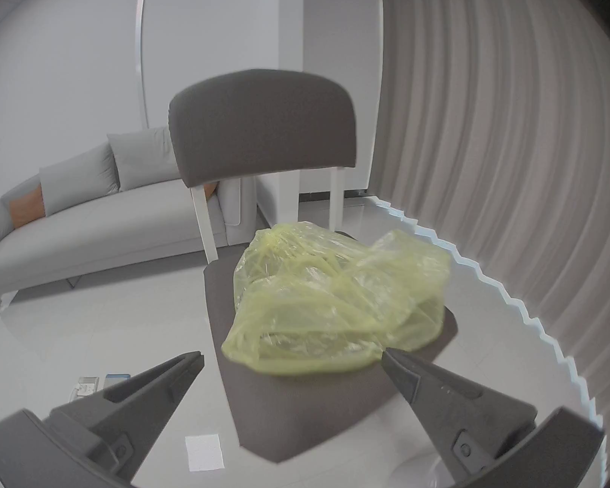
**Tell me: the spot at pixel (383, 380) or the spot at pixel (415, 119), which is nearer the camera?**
spot at pixel (383, 380)

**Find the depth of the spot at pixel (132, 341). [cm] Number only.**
57.1

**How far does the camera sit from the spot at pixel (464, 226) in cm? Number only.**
123.3

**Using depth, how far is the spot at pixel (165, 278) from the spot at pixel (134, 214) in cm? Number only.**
39.1

